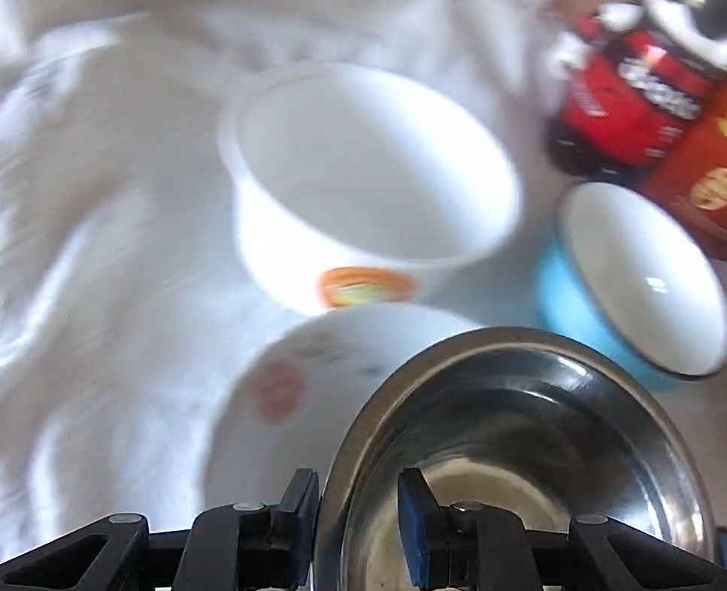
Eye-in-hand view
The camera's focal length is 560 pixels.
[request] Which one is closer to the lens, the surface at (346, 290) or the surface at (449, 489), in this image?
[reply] surface at (449, 489)
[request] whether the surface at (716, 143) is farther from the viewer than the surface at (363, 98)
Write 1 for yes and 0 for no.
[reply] 1
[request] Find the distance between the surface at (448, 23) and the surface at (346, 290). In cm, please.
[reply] 26.5
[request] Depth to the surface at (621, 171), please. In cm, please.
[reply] 43.2
